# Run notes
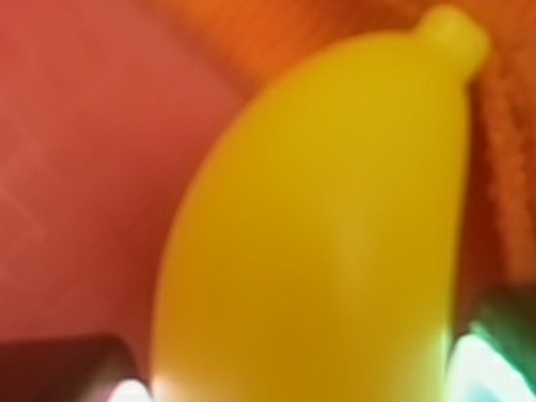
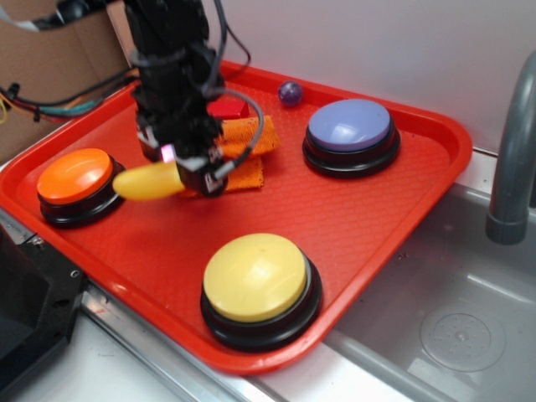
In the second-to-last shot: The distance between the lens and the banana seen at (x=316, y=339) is 6.8 cm.
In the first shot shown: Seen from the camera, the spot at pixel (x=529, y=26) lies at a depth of 6.4 cm.
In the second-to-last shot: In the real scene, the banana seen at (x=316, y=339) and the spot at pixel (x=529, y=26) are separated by 3.9 cm, point to point.
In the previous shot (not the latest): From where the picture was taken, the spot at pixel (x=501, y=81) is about 6.8 cm away.
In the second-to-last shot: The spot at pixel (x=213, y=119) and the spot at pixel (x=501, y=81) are 3.7 cm apart.
